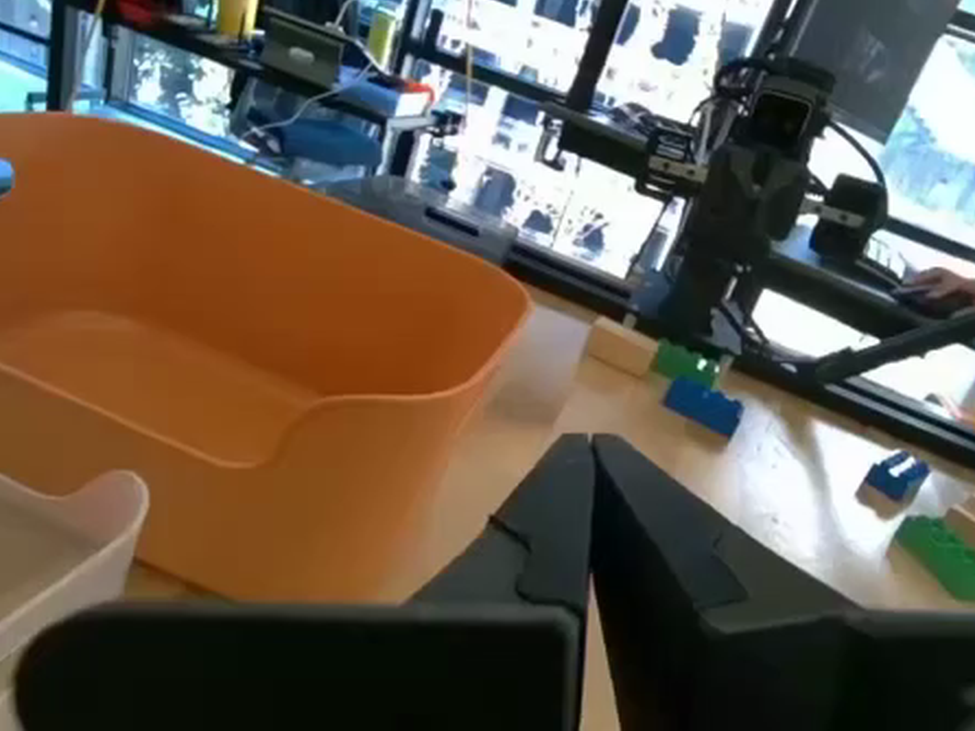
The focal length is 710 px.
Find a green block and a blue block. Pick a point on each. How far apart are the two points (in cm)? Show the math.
Green block: pixel (967, 576), depth ≈ 48.2 cm
Blue block: pixel (696, 401), depth ≈ 60.3 cm
Difference across the image ≈ 19.4 cm
Depth difference = 60.3 − 48.2 = 12.1 cm
Straight-line distance = √(difference across the image² + depth difference²) = √(19.4² + 12.1²) = 22.9 cm
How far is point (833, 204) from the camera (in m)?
0.59
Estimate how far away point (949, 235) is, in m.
3.36
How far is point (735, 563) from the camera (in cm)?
6.6
